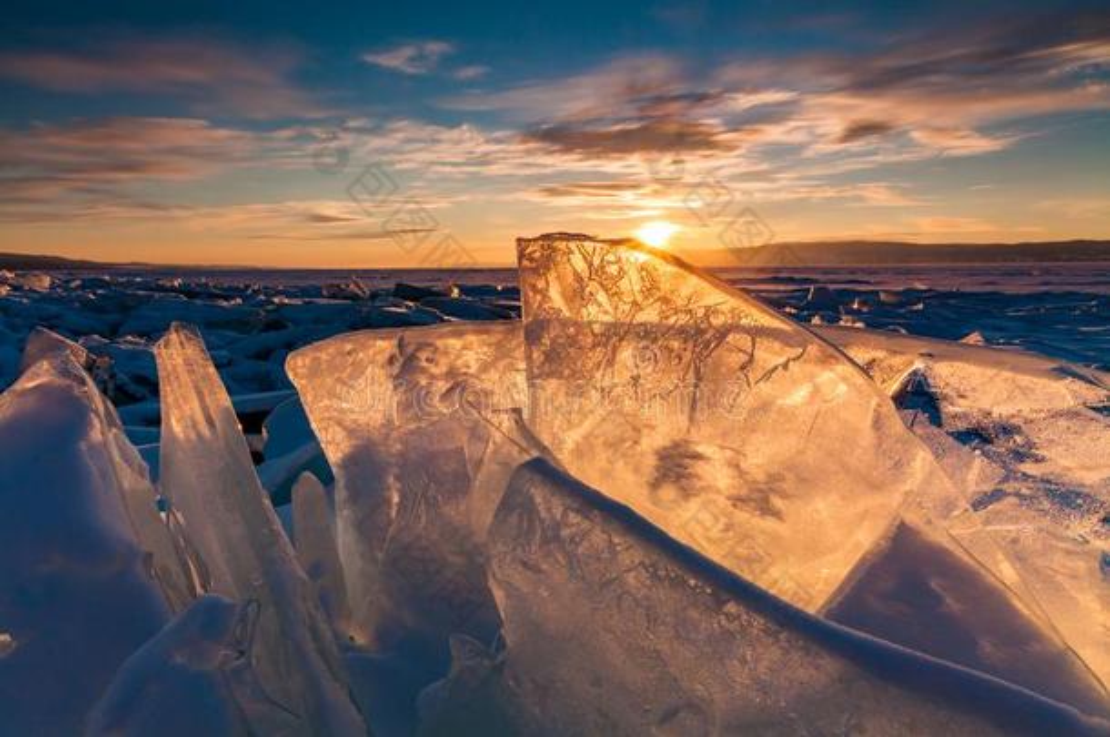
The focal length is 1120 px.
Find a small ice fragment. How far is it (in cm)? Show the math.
Location: (319, 546)
Opposite edges: (302, 474), (339, 630)
Size in pixels = sqrt((339 - 302)^2 + (630 - 474)^2) = 160 px
True size: about 25.5 cm
Distance from the camera = focal length * true size / size in pixels = 1120 * 25.5 / 160 = 178.5 cm
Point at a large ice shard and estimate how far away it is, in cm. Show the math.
Location: (714, 413)
Opposite edges: (521, 279), (885, 537)
Size in pixels = sqrt((885 - 521)^2 + (537 - 279)^2) = 446 px
True size: about 63.8 cm
Distance from the camera = focal length * true size / size in pixels = 1120 * 63.8 / 446 = 160.2 cm
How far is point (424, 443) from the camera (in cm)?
168.1
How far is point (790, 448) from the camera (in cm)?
156.6
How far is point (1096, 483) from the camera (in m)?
1.766
